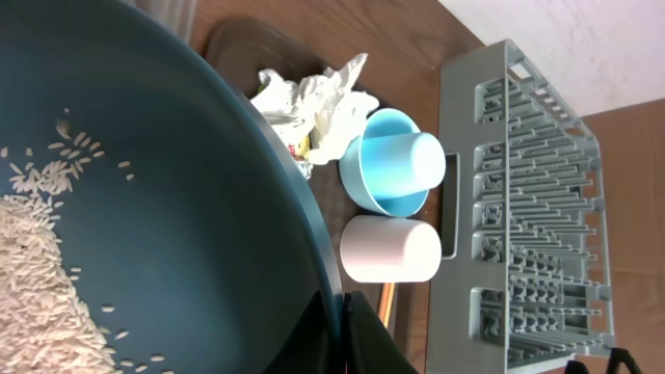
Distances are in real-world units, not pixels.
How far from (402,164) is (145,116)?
244 millimetres

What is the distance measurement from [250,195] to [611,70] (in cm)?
88.7

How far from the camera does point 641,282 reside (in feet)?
2.53

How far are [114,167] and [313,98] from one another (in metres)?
0.18

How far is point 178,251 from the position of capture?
0.14 m

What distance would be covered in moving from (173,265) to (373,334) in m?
0.10

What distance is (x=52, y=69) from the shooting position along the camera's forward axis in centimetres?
12.2

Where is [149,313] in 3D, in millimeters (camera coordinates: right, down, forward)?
(-78, 53, 140)

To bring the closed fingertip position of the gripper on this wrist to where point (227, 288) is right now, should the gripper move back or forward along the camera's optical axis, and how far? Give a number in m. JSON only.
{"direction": "forward", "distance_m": 0.034}

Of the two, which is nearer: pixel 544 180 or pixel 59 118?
pixel 59 118

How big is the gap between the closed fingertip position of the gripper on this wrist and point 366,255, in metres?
0.25

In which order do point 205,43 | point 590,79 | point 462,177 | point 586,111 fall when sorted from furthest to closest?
point 586,111 > point 590,79 > point 462,177 > point 205,43

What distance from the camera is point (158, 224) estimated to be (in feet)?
0.45

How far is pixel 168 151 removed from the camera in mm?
127

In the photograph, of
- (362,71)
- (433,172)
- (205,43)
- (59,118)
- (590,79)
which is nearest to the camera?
(59,118)

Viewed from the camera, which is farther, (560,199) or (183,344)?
(560,199)

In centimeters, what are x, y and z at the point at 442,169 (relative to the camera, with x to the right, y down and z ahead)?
(11.0, -1.8, 34.7)

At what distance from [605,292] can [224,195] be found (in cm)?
85.8

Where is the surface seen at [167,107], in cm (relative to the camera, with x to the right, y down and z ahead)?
(-5.9, -2.8, 11.8)

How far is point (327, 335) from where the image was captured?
0.07 m

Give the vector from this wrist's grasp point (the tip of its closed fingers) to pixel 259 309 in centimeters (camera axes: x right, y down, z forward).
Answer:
(-2.7, 1.1, 2.8)

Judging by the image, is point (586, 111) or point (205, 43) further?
point (586, 111)

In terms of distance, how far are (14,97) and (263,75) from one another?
19.8 cm

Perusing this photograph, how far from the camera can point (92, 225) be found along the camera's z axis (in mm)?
143

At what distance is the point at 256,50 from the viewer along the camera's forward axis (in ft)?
1.05

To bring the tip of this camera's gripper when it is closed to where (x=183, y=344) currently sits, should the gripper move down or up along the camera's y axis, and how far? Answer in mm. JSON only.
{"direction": "down", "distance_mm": 30}

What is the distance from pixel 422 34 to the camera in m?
0.52
